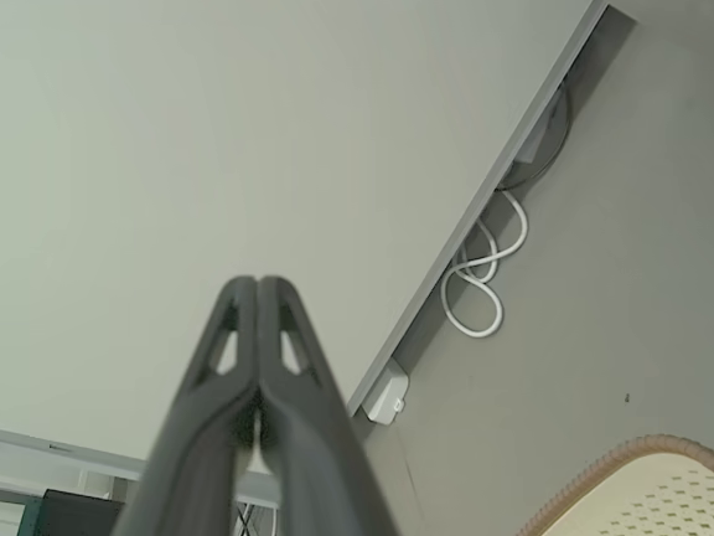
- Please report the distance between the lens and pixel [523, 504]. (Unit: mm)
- 710 mm or so.
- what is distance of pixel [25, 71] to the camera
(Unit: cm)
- Around 61.2 cm.
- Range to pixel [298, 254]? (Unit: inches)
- I'd say 31.9 in.
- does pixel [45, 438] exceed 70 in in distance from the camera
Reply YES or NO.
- NO.
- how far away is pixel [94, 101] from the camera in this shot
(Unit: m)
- Its depth is about 0.645 m.
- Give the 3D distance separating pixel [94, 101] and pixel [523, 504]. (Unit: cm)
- 66.3 cm
